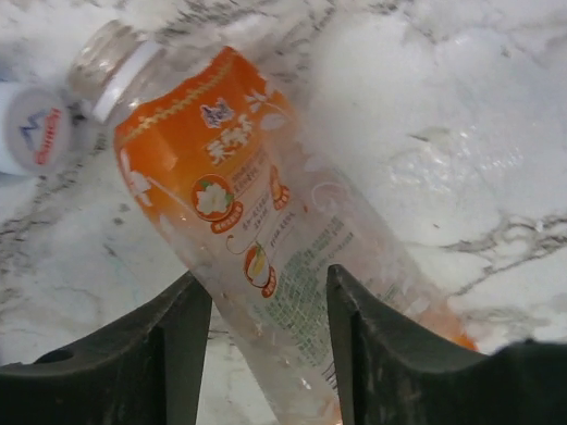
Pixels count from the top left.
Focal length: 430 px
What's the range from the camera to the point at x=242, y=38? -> Roughly 15.8 centimeters from the viewpoint.
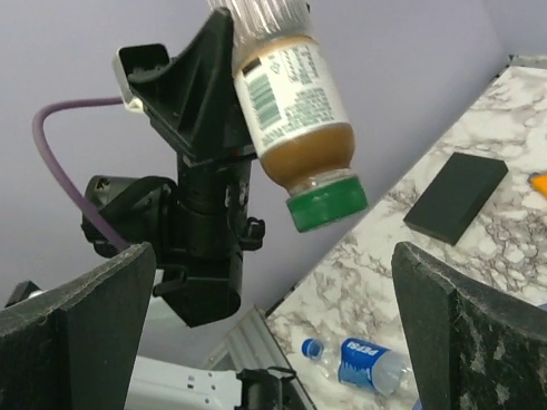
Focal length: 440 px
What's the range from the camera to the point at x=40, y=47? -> Roughly 59.8 centimeters from the viewpoint.
